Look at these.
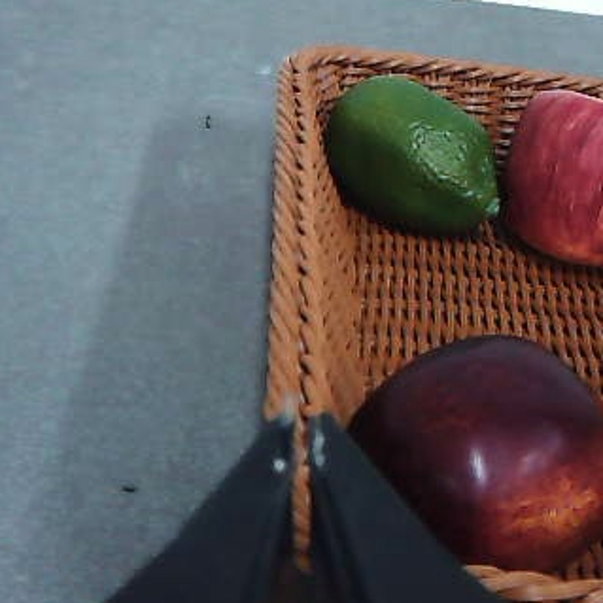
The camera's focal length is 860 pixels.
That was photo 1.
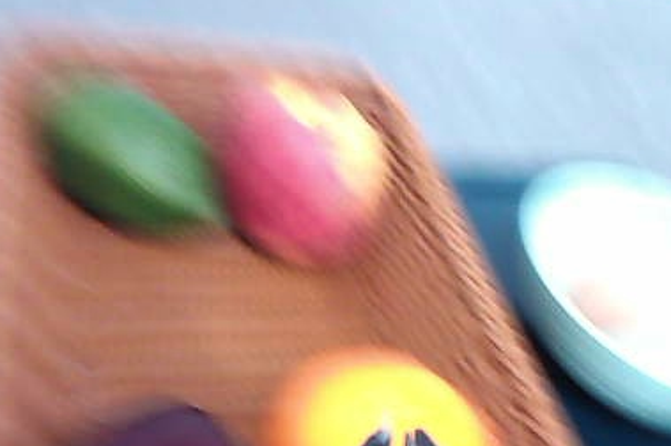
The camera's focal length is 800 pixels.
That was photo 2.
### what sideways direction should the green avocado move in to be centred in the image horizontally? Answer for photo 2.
right

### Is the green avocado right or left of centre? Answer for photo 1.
right

